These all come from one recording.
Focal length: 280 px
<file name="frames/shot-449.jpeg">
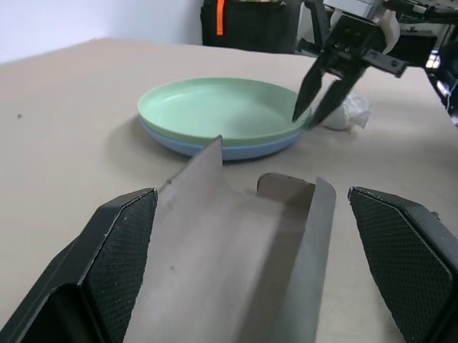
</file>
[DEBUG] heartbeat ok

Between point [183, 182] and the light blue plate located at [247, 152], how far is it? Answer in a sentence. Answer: A straight line from the light blue plate located at [247, 152] to point [183, 182] would be 0.098m long.
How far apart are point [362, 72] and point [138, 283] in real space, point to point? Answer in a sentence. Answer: The 3D distance between point [362, 72] and point [138, 283] comes to 0.275m.
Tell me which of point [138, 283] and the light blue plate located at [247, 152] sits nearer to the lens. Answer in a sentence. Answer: Of the two, point [138, 283] and the light blue plate located at [247, 152], the one nearest the camera is point [138, 283].
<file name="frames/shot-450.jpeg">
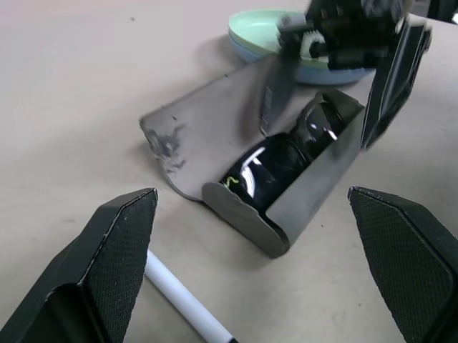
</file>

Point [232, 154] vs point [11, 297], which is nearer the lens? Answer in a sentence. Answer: Comparing how far point [232, 154] and point [11, 297] are from the camera, the nearer is point [11, 297].
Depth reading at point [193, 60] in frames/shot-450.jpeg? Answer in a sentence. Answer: Point [193, 60] in frames/shot-450.jpeg lies at roughly 0.340m from the camera.
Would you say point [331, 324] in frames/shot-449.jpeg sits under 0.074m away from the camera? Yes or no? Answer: No.
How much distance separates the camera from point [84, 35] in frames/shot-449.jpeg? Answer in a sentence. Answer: Measured from the camera, point [84, 35] in frames/shot-449.jpeg is 0.745m away.
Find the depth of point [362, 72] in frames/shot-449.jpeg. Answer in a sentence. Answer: Measured from the camera, point [362, 72] in frames/shot-449.jpeg is 0.269m away.
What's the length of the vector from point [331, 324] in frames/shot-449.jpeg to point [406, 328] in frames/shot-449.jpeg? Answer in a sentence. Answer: Point [331, 324] in frames/shot-449.jpeg and point [406, 328] in frames/shot-449.jpeg are 0.089m apart.
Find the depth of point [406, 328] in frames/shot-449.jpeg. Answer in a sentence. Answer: Seen from the camera, point [406, 328] in frames/shot-449.jpeg lies at a depth of 0.067m.
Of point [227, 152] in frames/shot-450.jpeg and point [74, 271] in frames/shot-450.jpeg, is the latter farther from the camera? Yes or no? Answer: No.
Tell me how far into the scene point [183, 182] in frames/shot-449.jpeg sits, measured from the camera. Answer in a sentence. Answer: From where the picture was taken, point [183, 182] in frames/shot-449.jpeg is about 0.175m away.
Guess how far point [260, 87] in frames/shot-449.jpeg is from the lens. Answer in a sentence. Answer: Seen from the camera, point [260, 87] in frames/shot-449.jpeg lies at a depth of 0.385m.
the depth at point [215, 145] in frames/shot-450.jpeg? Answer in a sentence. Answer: In camera coordinates, point [215, 145] in frames/shot-450.jpeg has a depth of 0.214m.
